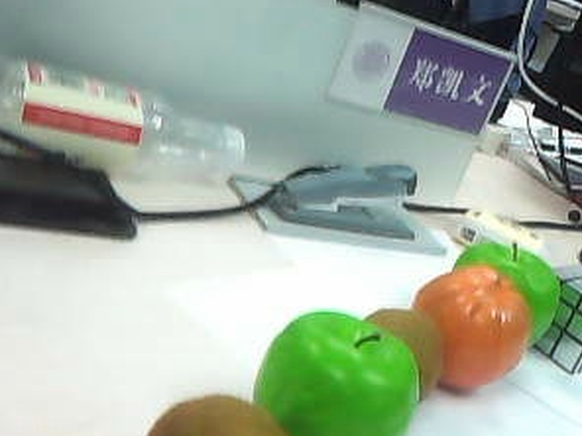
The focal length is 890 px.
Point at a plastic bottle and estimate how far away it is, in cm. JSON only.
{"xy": [111, 124], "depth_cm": 63.5}
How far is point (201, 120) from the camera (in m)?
0.711
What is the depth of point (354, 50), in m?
0.767
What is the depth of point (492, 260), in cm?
62.5
